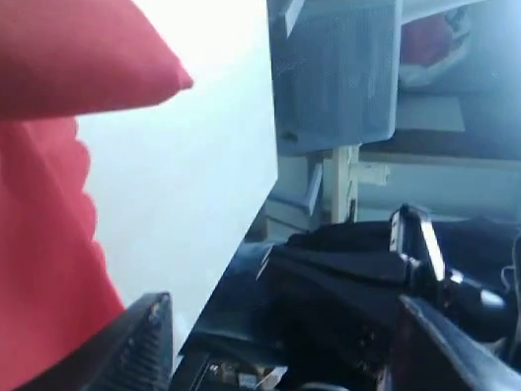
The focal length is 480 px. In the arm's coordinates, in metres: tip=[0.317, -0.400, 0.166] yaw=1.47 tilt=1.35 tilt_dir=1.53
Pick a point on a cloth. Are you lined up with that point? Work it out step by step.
Cloth: pixel (29, 184)
Where the gripper would land if lowered straight down: left of the image
Error right in the image ~ 0.110 m
Error up in the image ~ -0.003 m
Image right, in the arm's axes = (cos(yaw), sin(yaw)) = (cos(1.47), sin(1.47)) = (0.101, 0.995)
Image up, in the arm's axes = (-sin(yaw), cos(yaw)) = (-0.995, 0.101)
Move = error right * image right + error up * image up = 0.110 * (0.101, 0.995) + (-0.003) * (-0.995, 0.101) = (0.014, 0.109) m
Goal = tip + move = (0.317, -0.400) + (0.014, 0.109) = (0.331, -0.291) m
Length of the move = sqrt(0.014**2 + 0.109**2) = 0.110 m
Lined up (within 0.02 m)? 0.110 >= 0.02, so no
